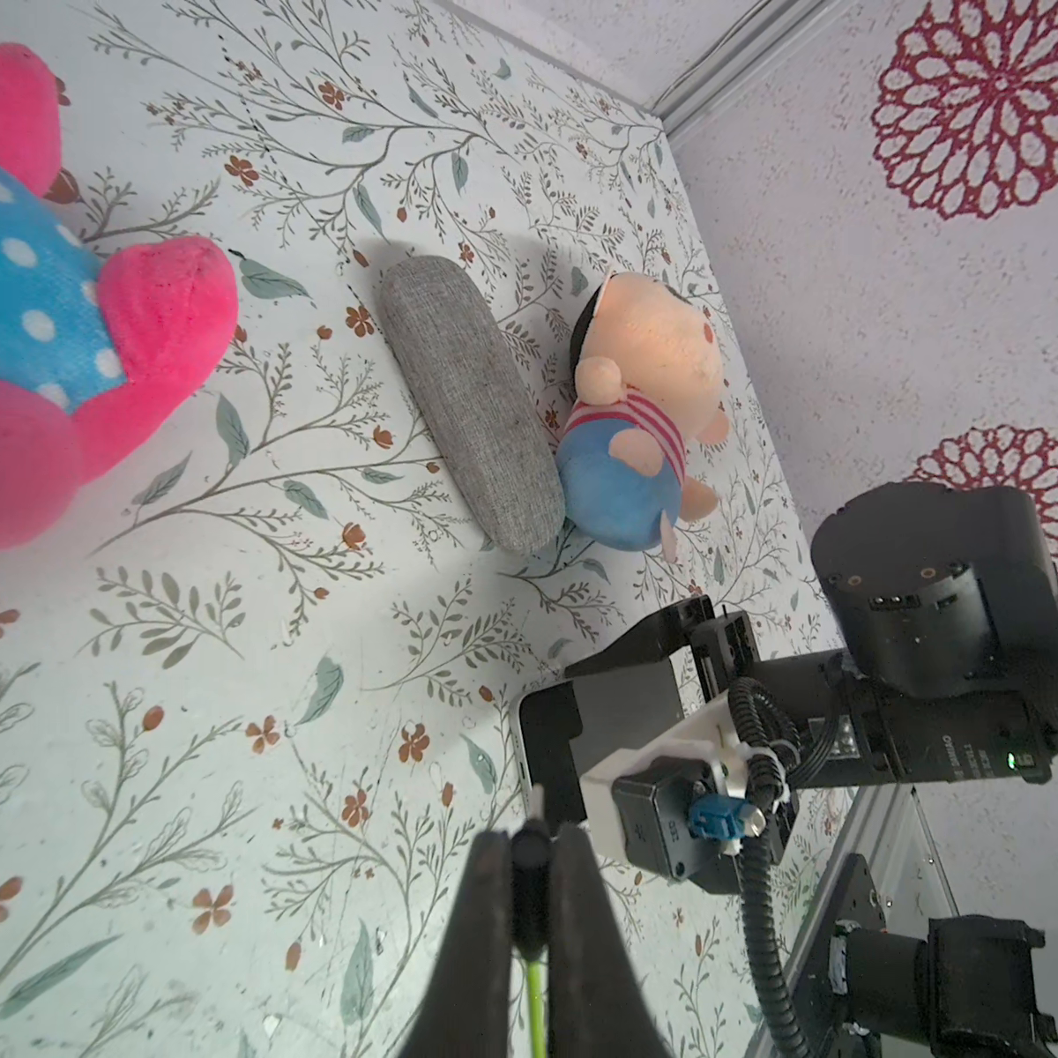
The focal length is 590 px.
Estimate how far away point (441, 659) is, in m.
0.279
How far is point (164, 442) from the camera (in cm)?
22.0
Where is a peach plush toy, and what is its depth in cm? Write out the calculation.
Pixel: (646, 346)
Opposite edges: (628, 549), (663, 286)
Size in the image = √((663 - 628)² + (549 - 286)²) = 265 px
Physical size ≈ 15.5 cm
Distance = focal length × physical size / size in the image = 590 × 15.5 / 265 = 34.5 cm
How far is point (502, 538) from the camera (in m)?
0.311
